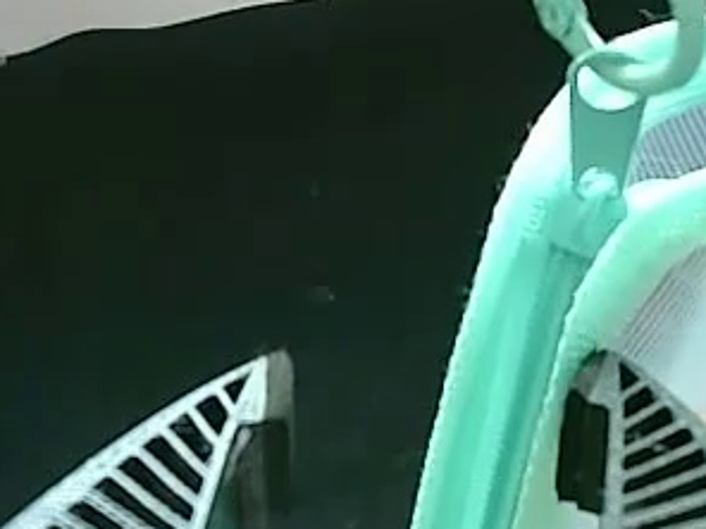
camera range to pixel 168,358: 50 centimeters.
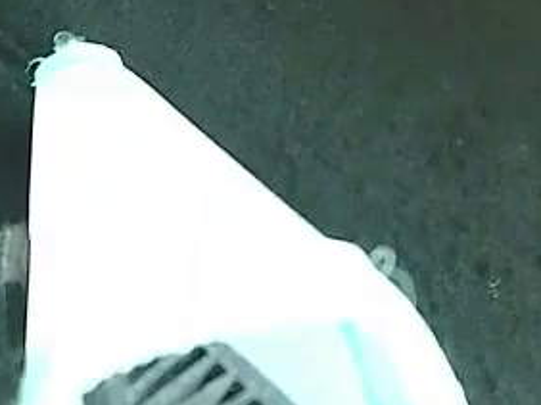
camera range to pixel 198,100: 25 centimeters.
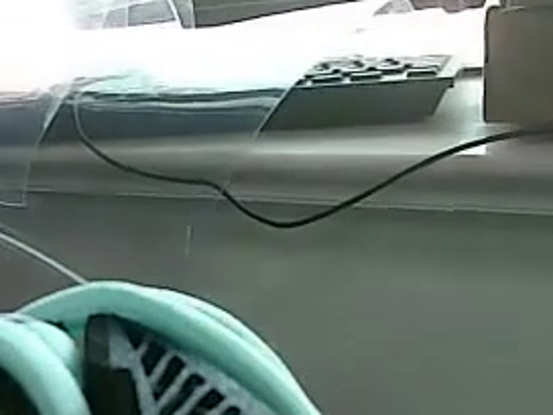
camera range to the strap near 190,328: 12 centimeters.
